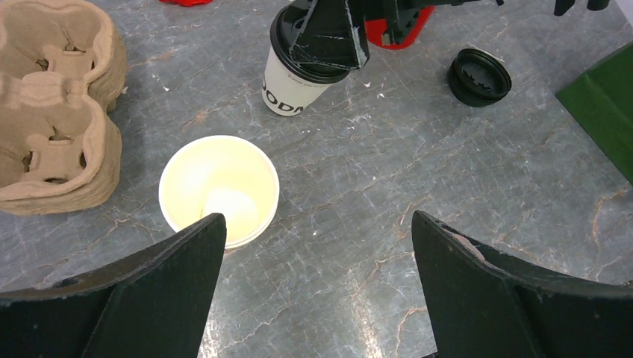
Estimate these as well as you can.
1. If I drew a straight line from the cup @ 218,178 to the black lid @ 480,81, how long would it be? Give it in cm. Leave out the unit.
41
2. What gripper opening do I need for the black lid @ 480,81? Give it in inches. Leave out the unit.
3
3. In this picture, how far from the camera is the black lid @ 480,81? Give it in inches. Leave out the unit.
19
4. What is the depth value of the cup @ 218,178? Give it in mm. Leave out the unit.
301
